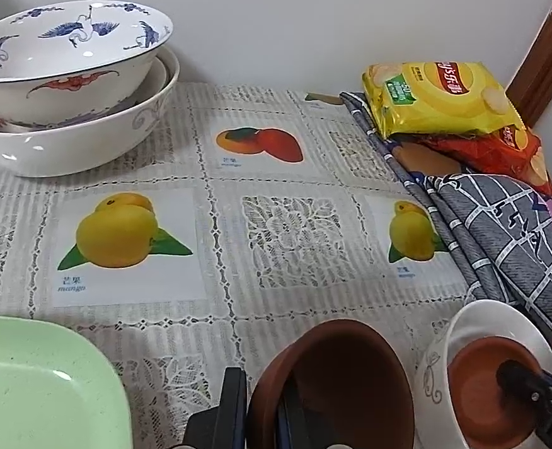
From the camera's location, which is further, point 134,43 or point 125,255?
point 134,43

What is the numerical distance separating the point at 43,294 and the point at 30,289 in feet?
0.03

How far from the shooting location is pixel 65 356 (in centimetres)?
15.9

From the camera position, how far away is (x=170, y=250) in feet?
0.81

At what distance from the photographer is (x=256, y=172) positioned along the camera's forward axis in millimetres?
326

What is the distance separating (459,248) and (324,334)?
256 mm

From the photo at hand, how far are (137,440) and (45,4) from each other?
39.6 cm

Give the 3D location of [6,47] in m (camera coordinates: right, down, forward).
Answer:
(-0.236, -0.171, 0.262)

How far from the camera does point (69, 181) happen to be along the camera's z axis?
0.27 meters

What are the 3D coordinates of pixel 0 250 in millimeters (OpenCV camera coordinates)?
(-183, 10, 212)

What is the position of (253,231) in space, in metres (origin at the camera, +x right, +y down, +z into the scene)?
(-0.017, 0.005, 0.280)

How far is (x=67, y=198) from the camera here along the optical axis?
25.4 centimetres

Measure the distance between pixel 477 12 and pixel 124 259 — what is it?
0.56 meters

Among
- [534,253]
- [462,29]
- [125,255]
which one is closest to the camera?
[125,255]

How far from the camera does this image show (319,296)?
0.851 feet

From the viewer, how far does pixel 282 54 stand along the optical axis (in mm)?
439

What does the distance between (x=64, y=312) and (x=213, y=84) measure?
325 mm

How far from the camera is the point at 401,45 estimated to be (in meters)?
0.47

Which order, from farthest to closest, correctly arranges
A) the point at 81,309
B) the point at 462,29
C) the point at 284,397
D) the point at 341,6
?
the point at 462,29 → the point at 341,6 → the point at 81,309 → the point at 284,397

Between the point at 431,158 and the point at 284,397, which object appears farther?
the point at 431,158

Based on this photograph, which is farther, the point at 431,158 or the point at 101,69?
the point at 431,158

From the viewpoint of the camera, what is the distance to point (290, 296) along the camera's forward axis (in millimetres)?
253

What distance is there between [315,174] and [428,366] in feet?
0.67
